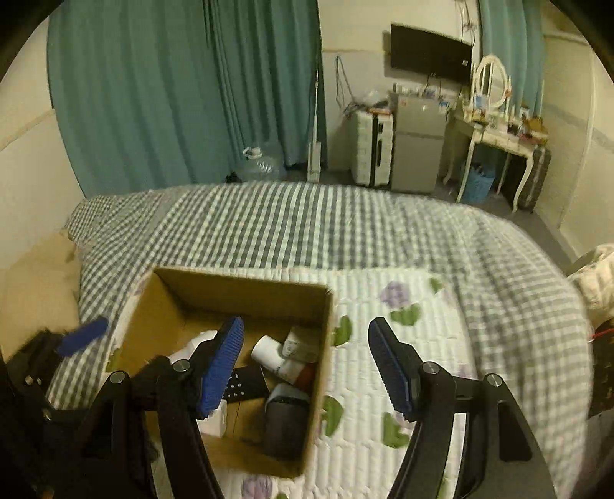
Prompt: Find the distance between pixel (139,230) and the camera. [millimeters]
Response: 459 mm or so.

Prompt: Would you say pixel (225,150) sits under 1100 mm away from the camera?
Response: No

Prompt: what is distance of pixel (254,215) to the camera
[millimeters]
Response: It's roughly 450 mm from the lens.

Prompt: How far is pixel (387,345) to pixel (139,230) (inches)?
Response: Best guess: 22.7 in.

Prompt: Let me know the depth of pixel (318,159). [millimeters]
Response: Around 1963 mm.

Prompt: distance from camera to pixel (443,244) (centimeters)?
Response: It's roughly 37.2 cm from the lens.

